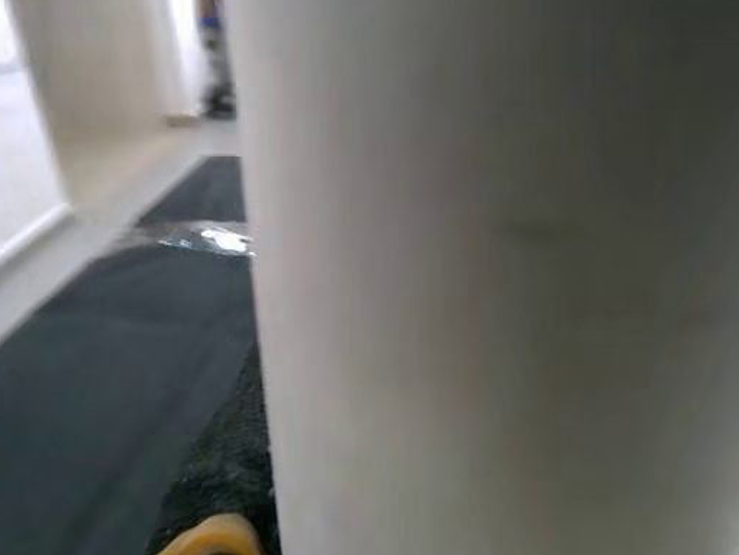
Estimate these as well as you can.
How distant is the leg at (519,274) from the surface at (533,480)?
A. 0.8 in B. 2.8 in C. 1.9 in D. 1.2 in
A. 0.8 in
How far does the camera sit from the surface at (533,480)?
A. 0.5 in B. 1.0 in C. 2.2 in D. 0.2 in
C. 2.2 in
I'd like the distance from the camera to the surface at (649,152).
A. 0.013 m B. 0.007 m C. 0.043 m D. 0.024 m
C. 0.043 m
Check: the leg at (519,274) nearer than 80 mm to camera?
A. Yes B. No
A. Yes
